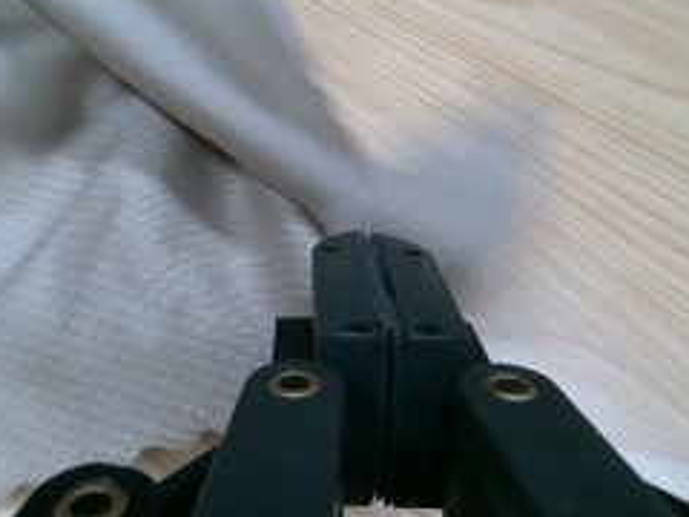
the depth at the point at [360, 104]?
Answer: The depth is 18.3 centimetres.
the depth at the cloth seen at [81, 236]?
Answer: The depth is 14.6 centimetres.
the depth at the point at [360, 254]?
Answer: The depth is 10.6 centimetres.
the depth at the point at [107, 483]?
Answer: The depth is 6.0 centimetres.
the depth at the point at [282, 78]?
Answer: The depth is 17.9 centimetres.
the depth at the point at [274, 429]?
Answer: The depth is 6.4 centimetres.
